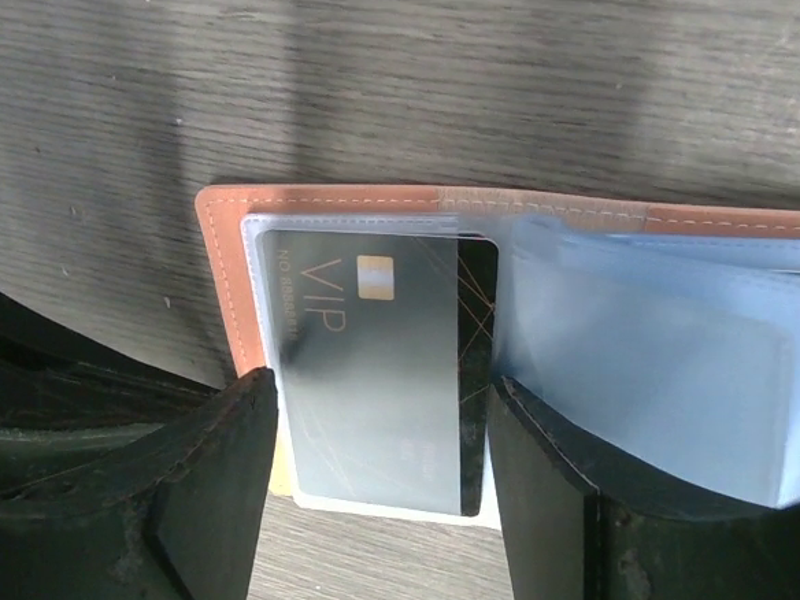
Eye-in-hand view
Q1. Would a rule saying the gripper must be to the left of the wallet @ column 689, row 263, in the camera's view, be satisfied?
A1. yes

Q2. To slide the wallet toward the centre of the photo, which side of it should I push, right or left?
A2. right

